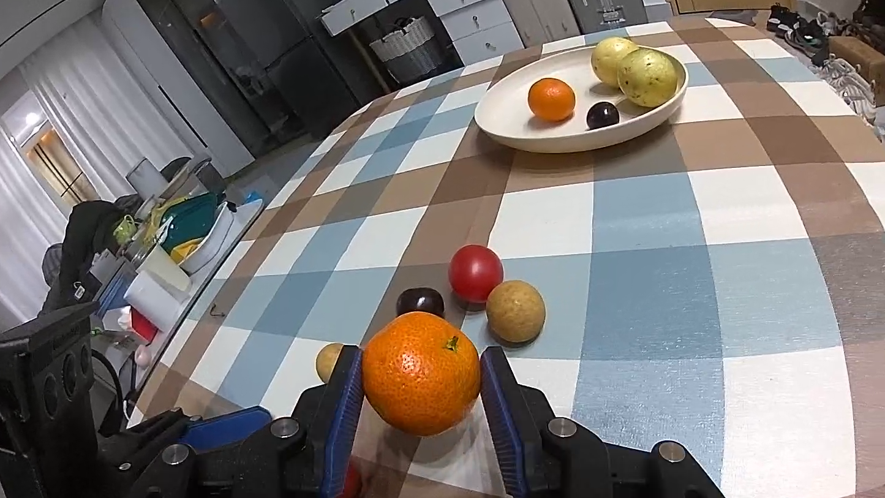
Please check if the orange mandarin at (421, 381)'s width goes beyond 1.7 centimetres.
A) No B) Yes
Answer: B
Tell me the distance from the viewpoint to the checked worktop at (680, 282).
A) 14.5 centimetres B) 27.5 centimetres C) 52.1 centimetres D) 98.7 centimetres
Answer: A
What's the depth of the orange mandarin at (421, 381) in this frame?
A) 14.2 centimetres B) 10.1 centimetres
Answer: B
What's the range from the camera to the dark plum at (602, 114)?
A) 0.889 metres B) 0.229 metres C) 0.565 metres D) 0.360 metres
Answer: B
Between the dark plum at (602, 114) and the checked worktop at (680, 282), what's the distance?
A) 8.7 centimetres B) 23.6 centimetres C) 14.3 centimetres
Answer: C
